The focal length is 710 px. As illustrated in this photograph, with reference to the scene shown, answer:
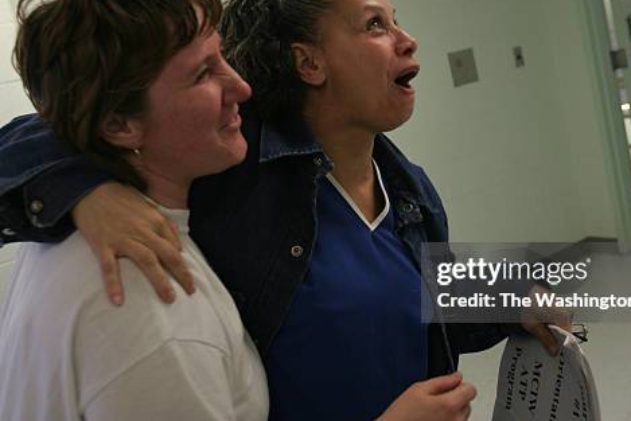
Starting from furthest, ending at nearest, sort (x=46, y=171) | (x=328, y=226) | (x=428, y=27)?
(x=428, y=27) → (x=328, y=226) → (x=46, y=171)

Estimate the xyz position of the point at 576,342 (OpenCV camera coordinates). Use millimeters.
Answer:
(445, 225, 1191)

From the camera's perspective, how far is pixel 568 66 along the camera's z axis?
4098mm

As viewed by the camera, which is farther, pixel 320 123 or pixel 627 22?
pixel 627 22

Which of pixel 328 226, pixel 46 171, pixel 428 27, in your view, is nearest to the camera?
pixel 46 171

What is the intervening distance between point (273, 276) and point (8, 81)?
5.78 ft

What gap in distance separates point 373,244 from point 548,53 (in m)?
3.41

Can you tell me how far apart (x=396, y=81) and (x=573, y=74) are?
319 centimetres

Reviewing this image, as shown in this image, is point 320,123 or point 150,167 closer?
point 150,167

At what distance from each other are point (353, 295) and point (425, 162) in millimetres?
2596

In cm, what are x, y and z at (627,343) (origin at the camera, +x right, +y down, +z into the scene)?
(142, 61, 316)

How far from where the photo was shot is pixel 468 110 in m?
3.78

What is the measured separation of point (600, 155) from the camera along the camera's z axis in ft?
13.4

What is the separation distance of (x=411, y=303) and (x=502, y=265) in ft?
1.07

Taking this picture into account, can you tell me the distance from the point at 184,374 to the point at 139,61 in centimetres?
37

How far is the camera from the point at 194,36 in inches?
35.4

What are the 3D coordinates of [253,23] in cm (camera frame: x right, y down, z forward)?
(-11, -34, 127)

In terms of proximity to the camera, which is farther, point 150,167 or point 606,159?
point 606,159

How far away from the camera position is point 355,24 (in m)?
1.23

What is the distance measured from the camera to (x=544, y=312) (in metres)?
1.27

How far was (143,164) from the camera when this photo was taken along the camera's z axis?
0.97 m

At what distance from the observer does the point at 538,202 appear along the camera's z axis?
4.12 m

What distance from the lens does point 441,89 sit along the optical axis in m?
3.65
